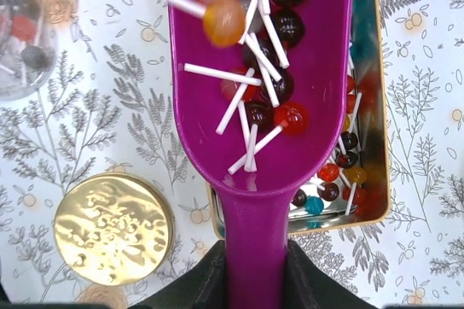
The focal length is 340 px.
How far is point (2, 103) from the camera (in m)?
0.23
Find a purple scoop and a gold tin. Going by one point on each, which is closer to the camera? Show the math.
Purple scoop: pixel (255, 199), depth ≈ 10.8 cm
Gold tin: pixel (113, 223), depth ≈ 24.2 cm
Compare the depths: 10.8 < 24.2
Answer: purple scoop
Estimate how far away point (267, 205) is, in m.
0.11
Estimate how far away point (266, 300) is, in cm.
12.0
